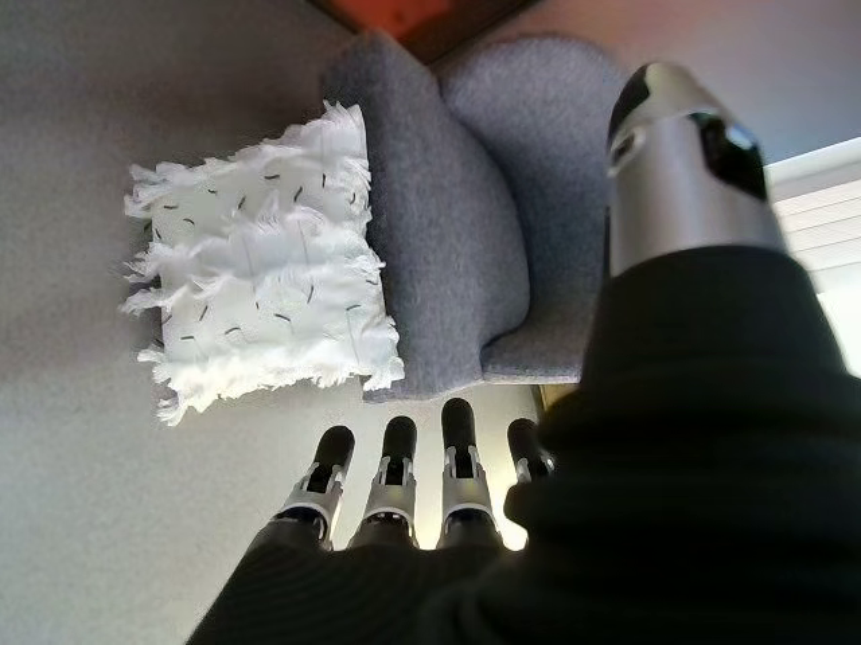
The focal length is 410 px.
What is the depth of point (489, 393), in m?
1.558
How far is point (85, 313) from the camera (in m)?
0.576
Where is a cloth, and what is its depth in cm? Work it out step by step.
Position in the image: (267, 268)
Edges: (232, 157), (272, 386)
Size in pixels = sqrt((272 - 232)^2 + (386 - 157)^2) = 232 px
True size ≈ 32.1 cm
Distance = focal length * true size / size in pixels = 410 * 32.1 / 232 = 56.7 cm
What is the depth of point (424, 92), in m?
0.724
